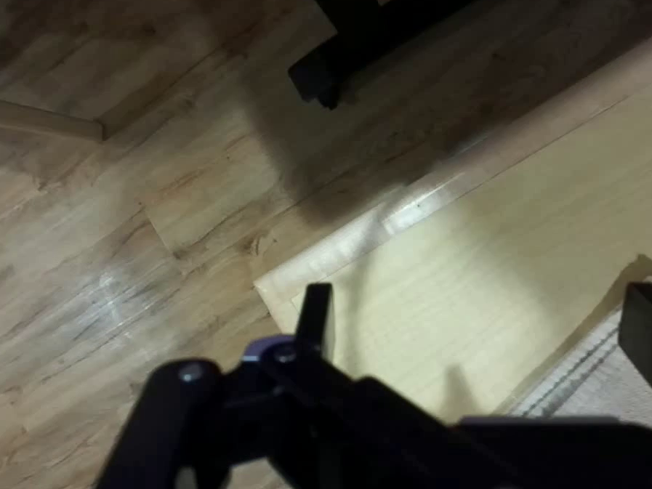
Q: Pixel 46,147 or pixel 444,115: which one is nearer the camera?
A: pixel 444,115
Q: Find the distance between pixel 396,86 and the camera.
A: 1128 mm
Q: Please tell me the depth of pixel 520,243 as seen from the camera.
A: 349 mm
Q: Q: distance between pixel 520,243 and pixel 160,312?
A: 1103 mm
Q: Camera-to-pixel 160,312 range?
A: 1308 mm
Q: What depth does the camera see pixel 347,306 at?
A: 381 mm
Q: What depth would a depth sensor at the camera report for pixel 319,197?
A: 1188 mm
